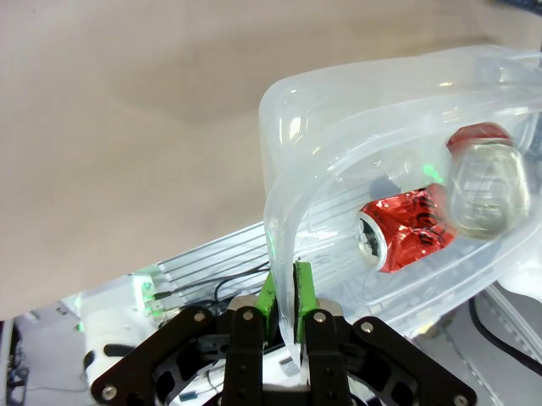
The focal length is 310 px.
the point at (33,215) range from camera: 25.7 cm
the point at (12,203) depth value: 23.8 cm
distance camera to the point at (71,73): 21.9 cm
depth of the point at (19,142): 21.9 cm
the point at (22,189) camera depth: 24.0 cm
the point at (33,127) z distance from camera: 22.1 cm
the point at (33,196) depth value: 25.0 cm
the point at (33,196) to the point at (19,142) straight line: 5.9 cm
